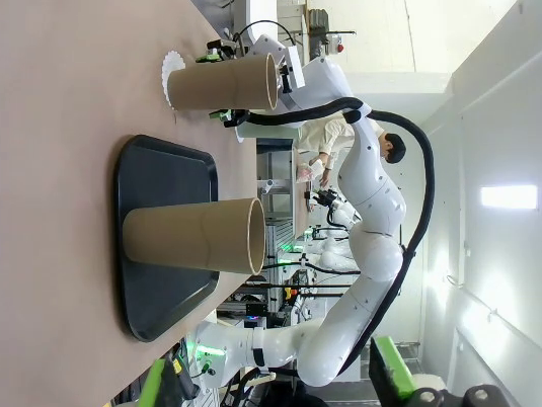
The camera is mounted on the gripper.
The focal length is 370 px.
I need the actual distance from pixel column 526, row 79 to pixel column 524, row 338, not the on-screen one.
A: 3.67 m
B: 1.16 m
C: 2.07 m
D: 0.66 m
C
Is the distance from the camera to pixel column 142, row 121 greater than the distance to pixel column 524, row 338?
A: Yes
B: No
B
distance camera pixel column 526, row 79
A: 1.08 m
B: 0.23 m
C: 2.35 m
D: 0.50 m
C
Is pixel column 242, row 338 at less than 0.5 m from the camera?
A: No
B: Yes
A
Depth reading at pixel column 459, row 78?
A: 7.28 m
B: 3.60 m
B
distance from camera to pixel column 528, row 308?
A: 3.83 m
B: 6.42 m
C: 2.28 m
C
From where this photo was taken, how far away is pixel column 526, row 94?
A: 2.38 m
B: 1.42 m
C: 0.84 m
A
